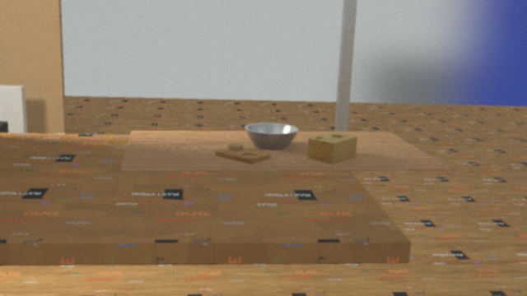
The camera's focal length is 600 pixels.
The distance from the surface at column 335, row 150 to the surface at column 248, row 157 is 14.6 centimetres.
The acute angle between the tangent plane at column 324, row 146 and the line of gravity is 1 deg.
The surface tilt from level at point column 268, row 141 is 59 deg.
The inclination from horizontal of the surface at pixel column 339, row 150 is 90 deg.
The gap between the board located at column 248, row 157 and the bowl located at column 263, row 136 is 3.1 centimetres.
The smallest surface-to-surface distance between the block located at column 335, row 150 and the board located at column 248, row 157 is 6.5 centimetres.
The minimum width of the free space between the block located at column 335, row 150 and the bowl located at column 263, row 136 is 4.9 centimetres.
